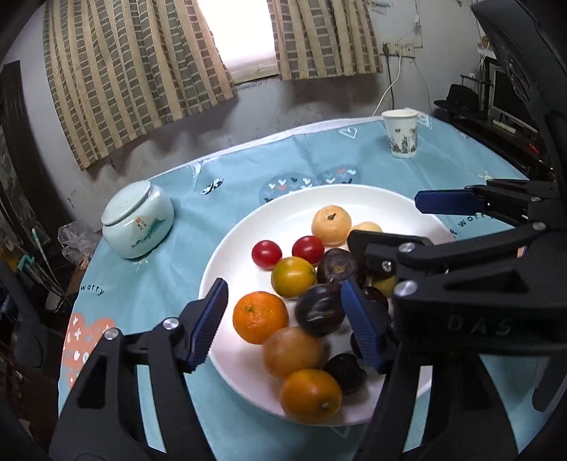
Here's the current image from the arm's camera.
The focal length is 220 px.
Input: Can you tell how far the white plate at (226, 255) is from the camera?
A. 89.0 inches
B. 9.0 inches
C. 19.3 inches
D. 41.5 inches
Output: B
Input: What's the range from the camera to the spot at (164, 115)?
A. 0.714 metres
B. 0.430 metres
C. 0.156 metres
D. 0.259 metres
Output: A
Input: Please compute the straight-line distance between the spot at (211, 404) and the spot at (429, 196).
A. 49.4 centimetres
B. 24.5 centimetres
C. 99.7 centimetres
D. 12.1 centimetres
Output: B
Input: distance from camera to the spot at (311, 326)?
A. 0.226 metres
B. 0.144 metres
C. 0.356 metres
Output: B
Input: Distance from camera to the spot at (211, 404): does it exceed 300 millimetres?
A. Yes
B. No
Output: B
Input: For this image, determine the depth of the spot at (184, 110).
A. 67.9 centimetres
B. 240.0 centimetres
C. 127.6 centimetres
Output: A
